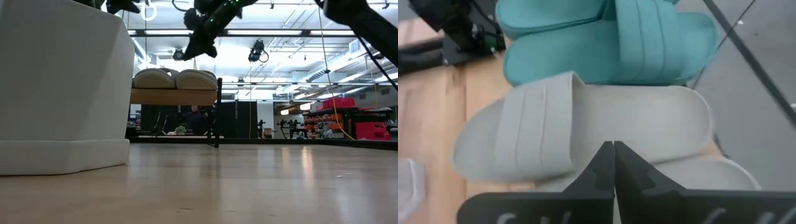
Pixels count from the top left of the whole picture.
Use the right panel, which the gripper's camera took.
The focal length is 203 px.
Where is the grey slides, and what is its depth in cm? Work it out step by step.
Pixel: (584, 130)
Opposite edges: (456, 140), (706, 102)
Size in pixels = √((706 - 456)² + (140 - 102)²) = 253 px
Physical size ≈ 25.6 cm
Distance = focal length × physical size / size in pixels = 203 × 25.6 / 253 = 20.5 cm
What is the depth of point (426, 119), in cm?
42.3
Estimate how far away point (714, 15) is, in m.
1.592
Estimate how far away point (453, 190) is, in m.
0.360
